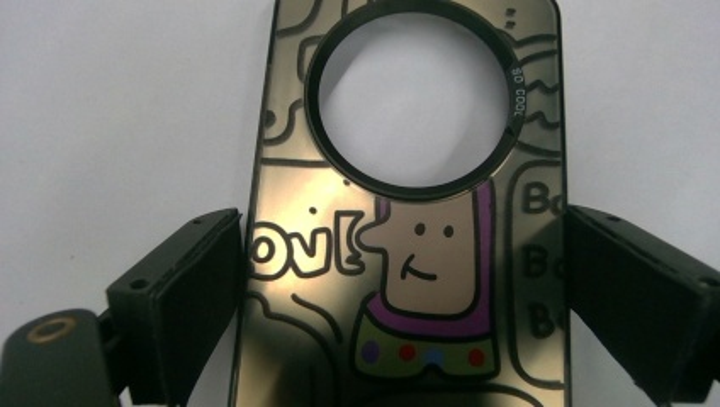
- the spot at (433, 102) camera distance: 10.7 cm.
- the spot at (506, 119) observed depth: 9.8 cm.
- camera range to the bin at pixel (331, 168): Bin not found.
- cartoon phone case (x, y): (408, 221)
